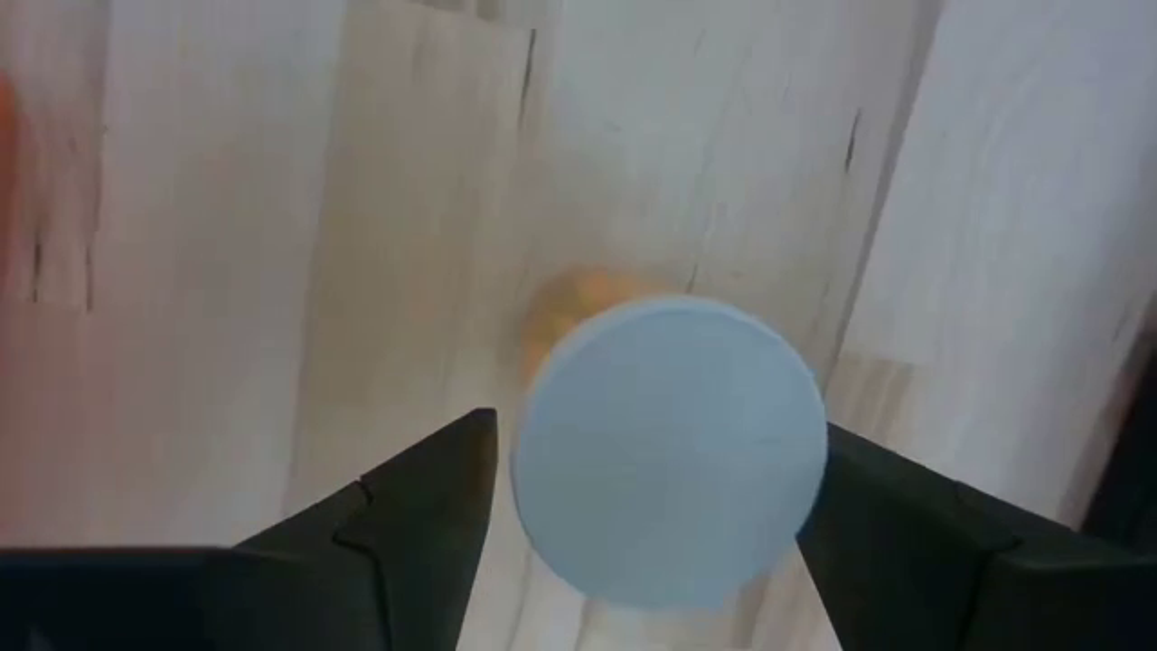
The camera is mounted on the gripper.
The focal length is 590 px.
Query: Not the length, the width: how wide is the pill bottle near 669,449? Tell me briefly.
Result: For the pill bottle near 669,449, the width is 44 mm.
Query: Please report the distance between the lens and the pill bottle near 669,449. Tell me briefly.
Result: The range from the camera to the pill bottle near 669,449 is 80 mm.
